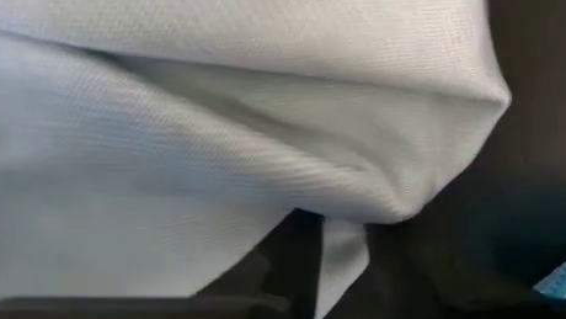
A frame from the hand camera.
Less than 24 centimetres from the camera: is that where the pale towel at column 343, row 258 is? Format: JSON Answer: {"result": true}
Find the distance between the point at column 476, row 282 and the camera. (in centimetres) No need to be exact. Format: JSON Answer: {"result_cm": 6}
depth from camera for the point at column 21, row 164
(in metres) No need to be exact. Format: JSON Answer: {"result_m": 0.10}
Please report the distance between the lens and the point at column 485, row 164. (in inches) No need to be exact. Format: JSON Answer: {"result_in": 4}
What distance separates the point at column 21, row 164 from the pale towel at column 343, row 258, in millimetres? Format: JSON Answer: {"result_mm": 86}
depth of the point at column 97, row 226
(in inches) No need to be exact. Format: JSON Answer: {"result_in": 4}
